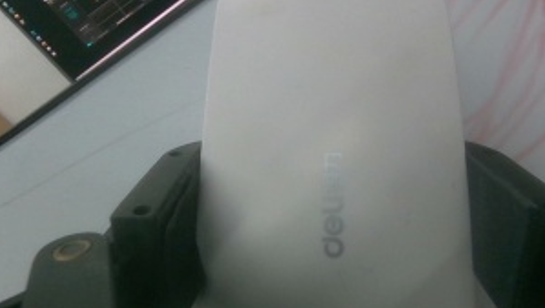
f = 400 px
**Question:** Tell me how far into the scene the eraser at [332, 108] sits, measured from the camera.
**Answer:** ~3.6 in

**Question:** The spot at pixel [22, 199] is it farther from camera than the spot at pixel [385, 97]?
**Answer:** Yes

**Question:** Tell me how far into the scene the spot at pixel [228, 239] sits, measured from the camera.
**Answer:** ~3.5 in

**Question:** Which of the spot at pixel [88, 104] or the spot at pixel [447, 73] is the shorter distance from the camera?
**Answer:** The spot at pixel [447, 73]

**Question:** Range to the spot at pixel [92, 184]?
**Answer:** ~4.8 in

